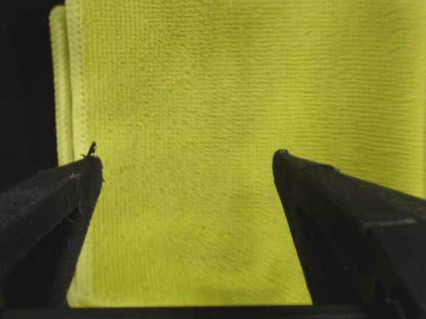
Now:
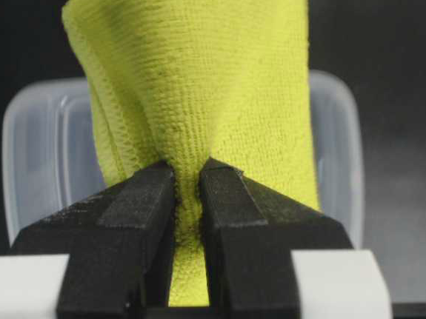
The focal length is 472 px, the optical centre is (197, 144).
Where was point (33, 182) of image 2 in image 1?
out of view
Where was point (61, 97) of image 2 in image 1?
out of view
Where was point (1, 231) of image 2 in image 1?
out of view
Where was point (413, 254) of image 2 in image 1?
out of view
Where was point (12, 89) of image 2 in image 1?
out of view
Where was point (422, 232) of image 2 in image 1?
out of view
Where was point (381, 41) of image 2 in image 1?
out of view
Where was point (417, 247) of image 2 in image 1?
out of view
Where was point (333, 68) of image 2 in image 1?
out of view
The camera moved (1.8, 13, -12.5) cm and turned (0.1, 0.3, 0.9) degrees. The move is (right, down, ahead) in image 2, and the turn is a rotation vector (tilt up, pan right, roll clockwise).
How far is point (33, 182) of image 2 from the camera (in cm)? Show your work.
Same point in image 1: out of view, so can't triangulate
Depth by eye ≈ 33.1 cm
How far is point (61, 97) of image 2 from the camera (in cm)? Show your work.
Same point in image 1: out of view, so can't triangulate
Depth by eye ≈ 33.3 cm
